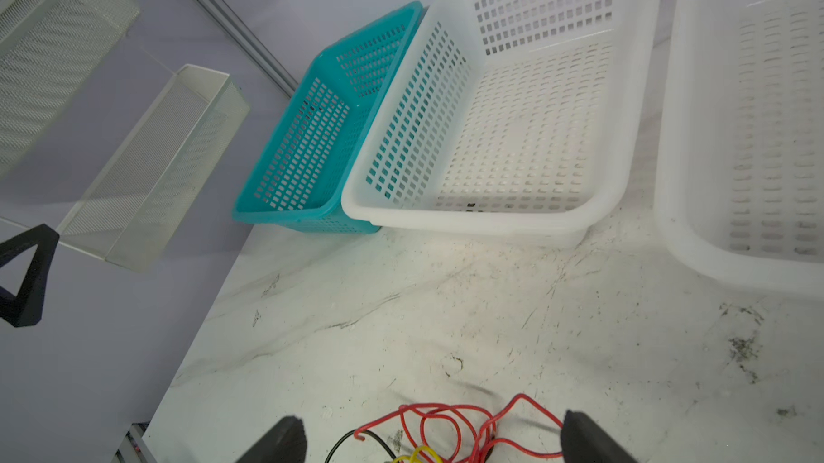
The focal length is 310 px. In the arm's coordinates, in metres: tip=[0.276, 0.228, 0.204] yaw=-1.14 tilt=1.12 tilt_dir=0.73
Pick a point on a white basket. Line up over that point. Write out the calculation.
White basket: at (502, 132)
Where the gripper would land: (557, 448)
Gap right in the picture ≈ 0.008 m (as if seen from straight overhead; perspective puts the point's pixel left of the landing spot)
Gap up in the picture ≈ 0.322 m
Picture right, in the arm's axes = (cos(yaw), sin(yaw)) = (cos(-1.14), sin(-1.14)) = (0.418, -0.909)
Picture up, in the arm's axes = (-sin(yaw), cos(yaw)) = (0.909, 0.418)
Move = gap right × picture right + gap up × picture up = 0.008 × (0.418, -0.909) + 0.322 × (0.909, 0.418) = (0.296, 0.127) m
New position = tip + move = (0.276, 0.228) + (0.296, 0.127) = (0.572, 0.355) m
Length of the move = √(0.296² + 0.127²) = 0.322 m
Lined up before moving (within 0.02 m)? 0.322 ≥ 0.02, so no
